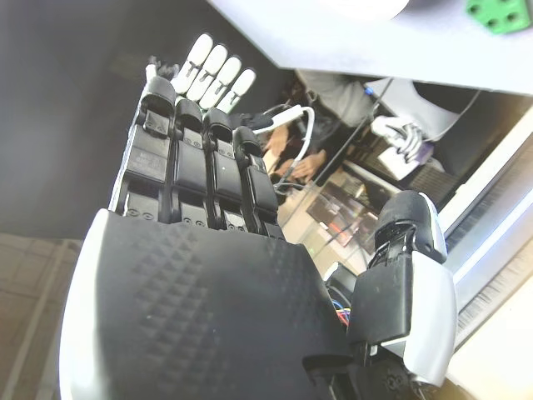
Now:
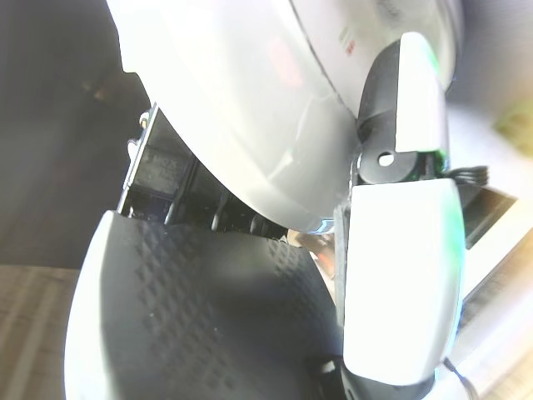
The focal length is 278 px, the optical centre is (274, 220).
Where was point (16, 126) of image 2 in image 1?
[35, 96]
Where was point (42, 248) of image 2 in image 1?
[67, 218]
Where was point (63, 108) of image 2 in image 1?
[76, 77]
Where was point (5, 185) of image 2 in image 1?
[29, 156]
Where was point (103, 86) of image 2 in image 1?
[112, 52]
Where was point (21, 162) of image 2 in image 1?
[42, 132]
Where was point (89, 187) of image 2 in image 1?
[106, 155]
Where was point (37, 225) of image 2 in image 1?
[61, 195]
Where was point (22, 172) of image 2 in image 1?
[43, 142]
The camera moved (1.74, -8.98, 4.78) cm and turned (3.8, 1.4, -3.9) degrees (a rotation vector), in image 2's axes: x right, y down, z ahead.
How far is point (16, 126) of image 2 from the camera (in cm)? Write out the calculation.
Same point in image 1: (35, 96)
Lens distortion: too large to triangulate
Depth ≈ 68.4 cm
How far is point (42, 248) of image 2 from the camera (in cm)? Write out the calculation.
Same point in image 1: (67, 218)
Lens distortion: too large to triangulate
Depth ≈ 93.3 cm
